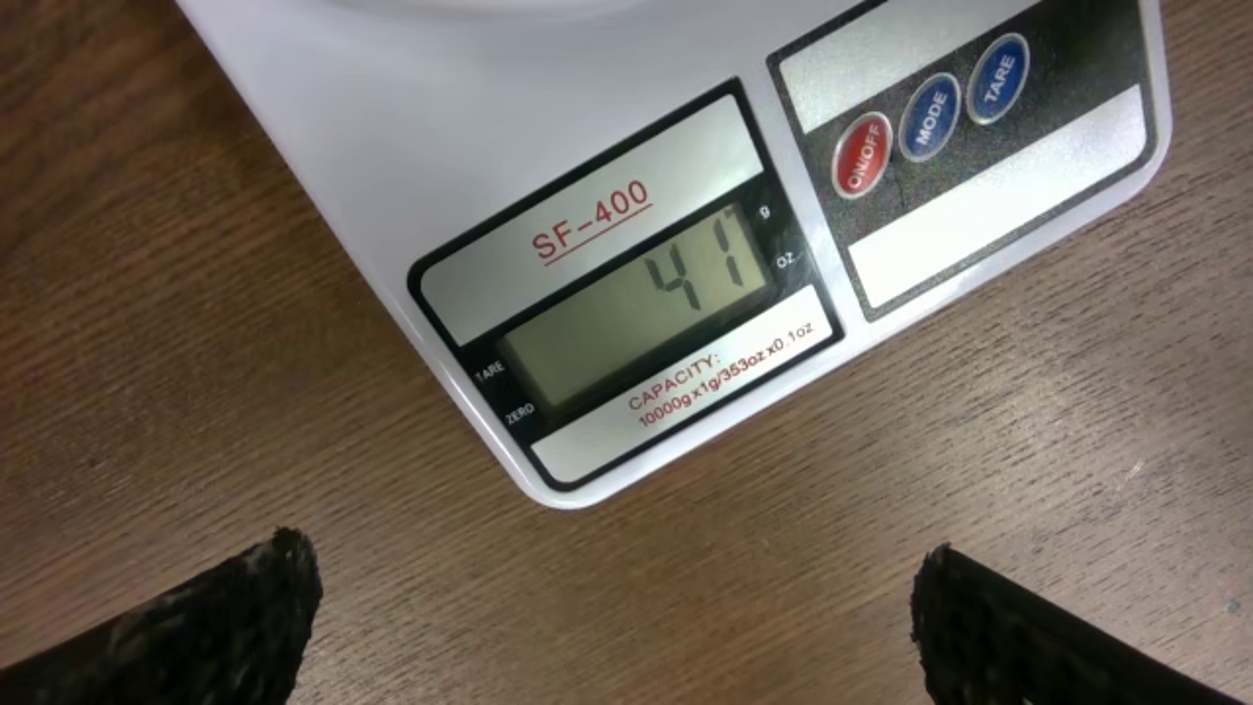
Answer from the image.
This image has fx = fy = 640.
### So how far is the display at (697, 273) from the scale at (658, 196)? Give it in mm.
16

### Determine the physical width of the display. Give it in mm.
17

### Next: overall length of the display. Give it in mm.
50

